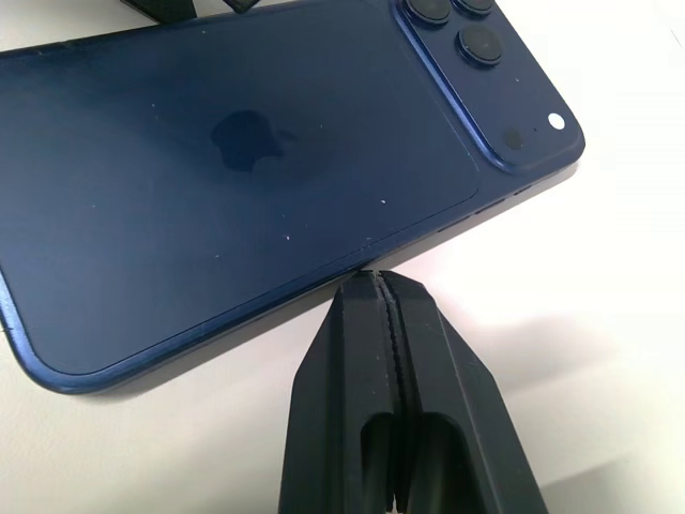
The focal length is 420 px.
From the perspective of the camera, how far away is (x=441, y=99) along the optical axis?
11.6cm

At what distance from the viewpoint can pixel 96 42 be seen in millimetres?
97

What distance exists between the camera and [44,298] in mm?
77

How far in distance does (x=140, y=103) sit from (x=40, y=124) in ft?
0.07

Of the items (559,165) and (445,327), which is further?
(559,165)

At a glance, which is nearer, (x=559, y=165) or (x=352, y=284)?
(x=352, y=284)

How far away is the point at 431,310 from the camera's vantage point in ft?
0.25

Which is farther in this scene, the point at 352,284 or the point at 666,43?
the point at 666,43

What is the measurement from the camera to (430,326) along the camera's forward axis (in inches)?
2.80

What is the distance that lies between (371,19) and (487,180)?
0.06 m

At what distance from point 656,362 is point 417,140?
0.293ft

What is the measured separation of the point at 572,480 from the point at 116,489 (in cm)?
9.9

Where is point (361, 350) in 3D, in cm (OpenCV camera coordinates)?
(0.4, 1.4, 6.5)

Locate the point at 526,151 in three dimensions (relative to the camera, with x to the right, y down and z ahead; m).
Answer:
(0.053, -0.030, 0.118)

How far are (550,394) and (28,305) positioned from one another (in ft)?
0.38

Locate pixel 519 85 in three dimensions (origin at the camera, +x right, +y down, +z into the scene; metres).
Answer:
(0.055, -0.052, 0.126)

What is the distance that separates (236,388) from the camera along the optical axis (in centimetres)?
8.8

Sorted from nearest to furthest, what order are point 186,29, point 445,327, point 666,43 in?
1. point 445,327
2. point 186,29
3. point 666,43

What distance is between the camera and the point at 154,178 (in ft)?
0.29

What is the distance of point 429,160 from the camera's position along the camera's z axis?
108 mm

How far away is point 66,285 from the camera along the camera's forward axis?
0.258 feet

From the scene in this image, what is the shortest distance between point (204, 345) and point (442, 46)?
10.4 cm

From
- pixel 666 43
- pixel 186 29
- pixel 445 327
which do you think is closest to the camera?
pixel 445 327
